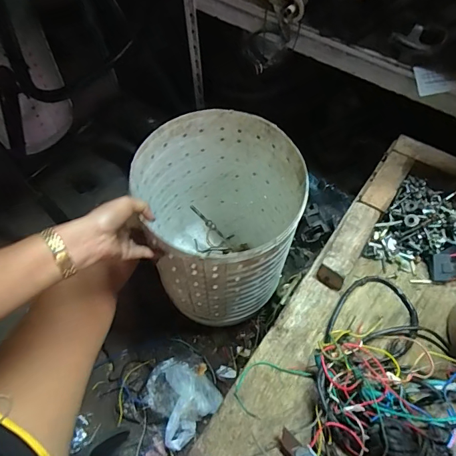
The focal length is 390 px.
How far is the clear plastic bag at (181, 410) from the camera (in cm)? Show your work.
Opposite edges: (150, 374), (196, 433)
True span ≈ 14.0 cm
Span in the image = √((196 - 150)² + (433 - 374)²) = 75 px
Distance from the camera = focal length × true span / span in the image = 390 × 14.0 / 75 = 72.8 cm
